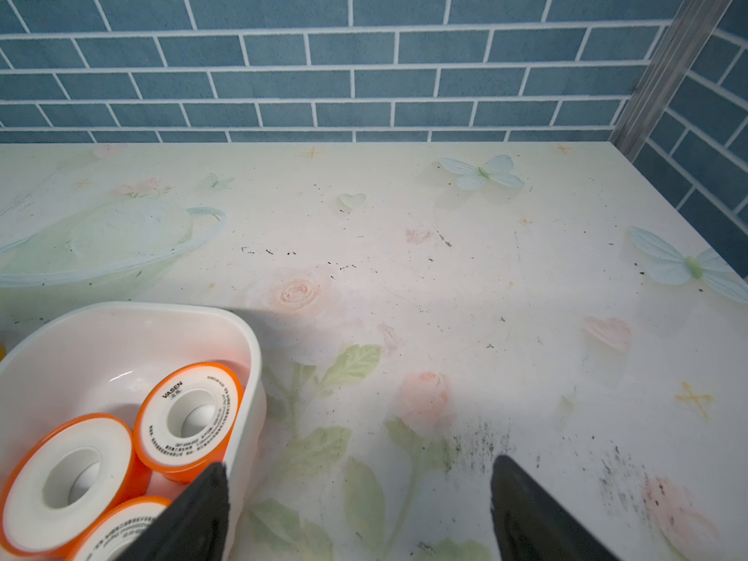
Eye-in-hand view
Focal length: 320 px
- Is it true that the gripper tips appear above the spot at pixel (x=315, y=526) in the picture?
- Yes.
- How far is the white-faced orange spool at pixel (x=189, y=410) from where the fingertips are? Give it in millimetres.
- The gap is 179 mm.
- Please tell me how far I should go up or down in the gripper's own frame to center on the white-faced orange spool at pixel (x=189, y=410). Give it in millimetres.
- Shift 86 mm down.
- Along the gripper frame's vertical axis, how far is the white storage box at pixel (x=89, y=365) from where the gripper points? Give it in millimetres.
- The gripper's vertical error to the white storage box at pixel (x=89, y=365), expressed in its own frame, is 69 mm down.
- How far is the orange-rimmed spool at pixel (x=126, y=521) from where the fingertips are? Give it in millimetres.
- The gap is 161 mm.
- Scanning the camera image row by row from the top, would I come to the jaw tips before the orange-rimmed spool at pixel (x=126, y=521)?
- Yes.
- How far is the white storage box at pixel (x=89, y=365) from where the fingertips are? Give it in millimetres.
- The gap is 252 mm.
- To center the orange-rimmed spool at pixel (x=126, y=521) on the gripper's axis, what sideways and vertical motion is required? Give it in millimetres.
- Move the gripper 124 mm left and 94 mm down.
